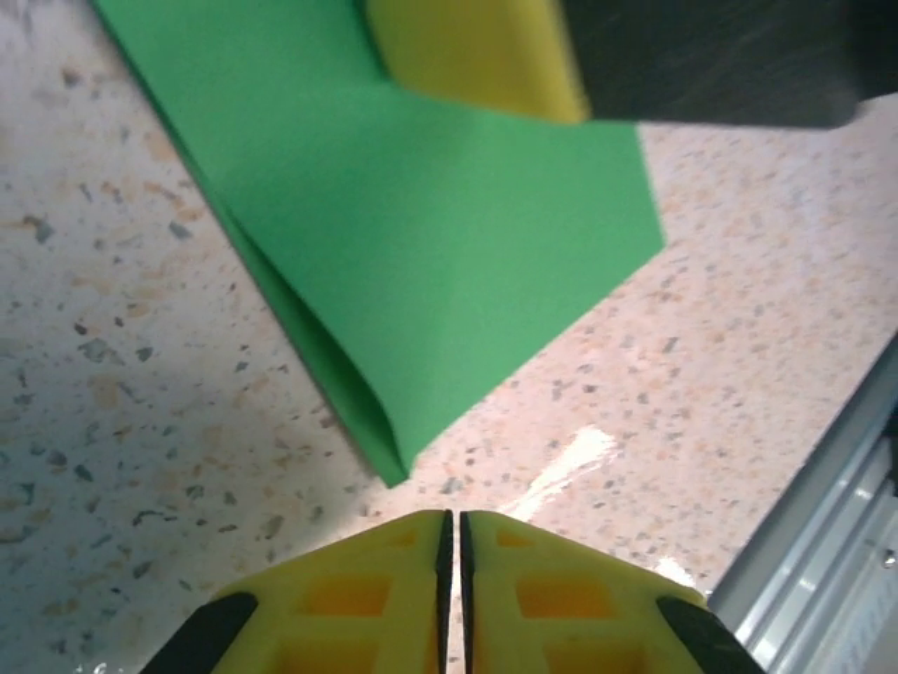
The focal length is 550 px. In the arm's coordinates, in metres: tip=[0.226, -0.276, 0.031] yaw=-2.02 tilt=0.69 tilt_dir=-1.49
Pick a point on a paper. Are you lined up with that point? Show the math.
Paper: pixel (423, 239)
Going straight down, the gripper lands at: (396, 493)
Offset right in the picture ≈ 0.006 m
Offset up in the picture ≈ 0.050 m
Picture right, in the arm's axes = (cos(yaw), sin(yaw)) = (cos(-2.02), sin(-2.02)) = (-0.434, -0.901)
Picture up, in the arm's axes = (-sin(yaw), cos(yaw)) = (0.901, -0.434)
Move = offset right × picture right + offset up × picture up = 0.006 × (-0.434, -0.901) + 0.050 × (0.901, -0.434) = (0.042, -0.027) m
New position = tip + move = (0.226, -0.276) + (0.042, -0.027) = (0.268, -0.303) m
Length of the move = √(0.042² + (-0.027)²) = 0.050 m
Lined up (within 0.02 m)? 0.050 ≥ 0.02, so no
